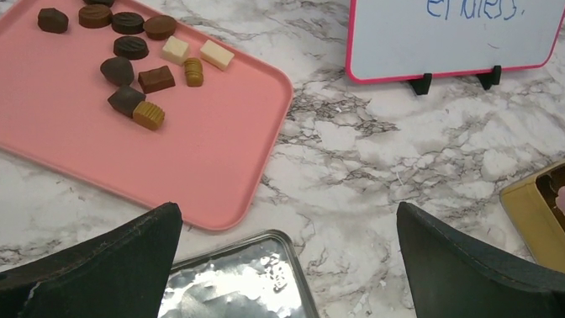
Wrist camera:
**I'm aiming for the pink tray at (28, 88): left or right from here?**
I'm going with left.

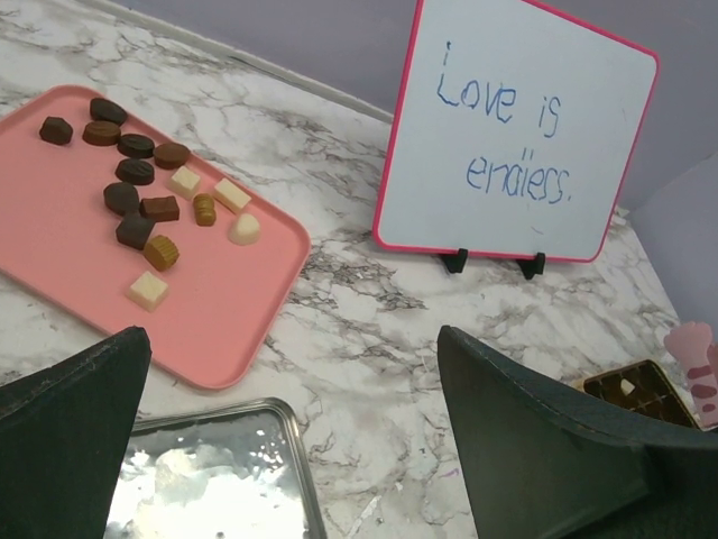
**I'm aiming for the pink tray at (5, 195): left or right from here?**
I'm going with left.

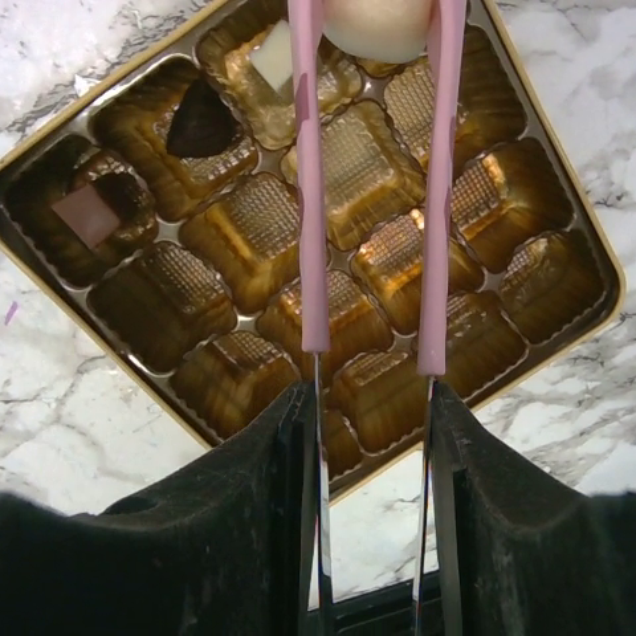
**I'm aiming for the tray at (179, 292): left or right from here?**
I'm going with left.

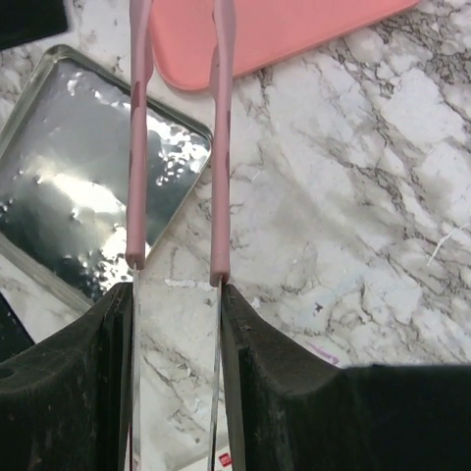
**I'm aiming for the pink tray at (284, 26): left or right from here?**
I'm going with right.

